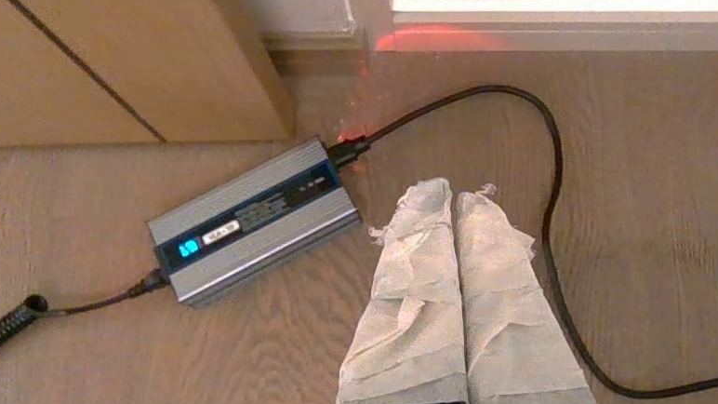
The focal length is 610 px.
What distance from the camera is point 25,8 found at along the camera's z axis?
528 mm

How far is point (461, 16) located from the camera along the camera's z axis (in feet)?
2.40

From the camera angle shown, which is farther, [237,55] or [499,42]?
[499,42]

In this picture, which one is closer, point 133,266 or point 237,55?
point 237,55

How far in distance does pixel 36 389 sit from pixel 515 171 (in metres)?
0.62

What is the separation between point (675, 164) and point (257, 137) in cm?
50.5

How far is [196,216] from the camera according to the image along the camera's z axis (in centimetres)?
70.3

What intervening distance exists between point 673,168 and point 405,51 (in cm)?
36.0

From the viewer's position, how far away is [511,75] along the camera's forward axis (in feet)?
2.51

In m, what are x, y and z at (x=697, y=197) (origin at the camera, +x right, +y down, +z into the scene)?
(0.395, -0.005, 0.689)

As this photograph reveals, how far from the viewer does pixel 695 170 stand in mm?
699

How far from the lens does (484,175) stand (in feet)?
2.38

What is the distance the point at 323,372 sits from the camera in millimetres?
682

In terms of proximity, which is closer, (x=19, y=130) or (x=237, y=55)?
(x=237, y=55)

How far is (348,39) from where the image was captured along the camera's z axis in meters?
0.75

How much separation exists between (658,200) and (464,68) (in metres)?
0.29

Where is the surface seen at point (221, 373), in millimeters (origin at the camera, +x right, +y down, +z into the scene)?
(-157, 198, 697)

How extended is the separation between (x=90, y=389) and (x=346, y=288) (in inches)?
12.63

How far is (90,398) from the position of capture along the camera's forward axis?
2.321 ft

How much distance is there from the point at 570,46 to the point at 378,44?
243mm

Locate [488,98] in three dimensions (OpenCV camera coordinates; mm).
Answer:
(163, -130, 759)
